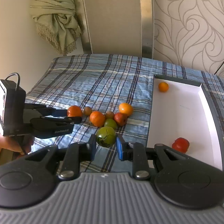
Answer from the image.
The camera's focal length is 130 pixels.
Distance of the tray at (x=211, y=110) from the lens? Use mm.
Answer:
267 mm
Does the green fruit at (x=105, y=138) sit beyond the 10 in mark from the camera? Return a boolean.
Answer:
false
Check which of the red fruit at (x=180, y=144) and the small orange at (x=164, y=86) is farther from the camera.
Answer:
the small orange
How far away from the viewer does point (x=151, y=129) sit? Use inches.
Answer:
11 in
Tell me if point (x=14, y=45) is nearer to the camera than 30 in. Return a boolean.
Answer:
true
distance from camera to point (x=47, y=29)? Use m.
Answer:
0.45 m
